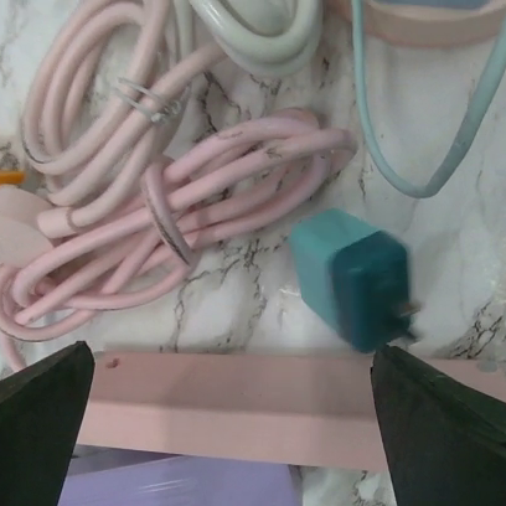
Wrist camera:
> Moving the teal plug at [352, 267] away from the photo's centre by pulling: which side is the puller on, left or right?
Right.
> If the teal plug gets towed away from the middle of the image, which side goes last, right or left?
Left.
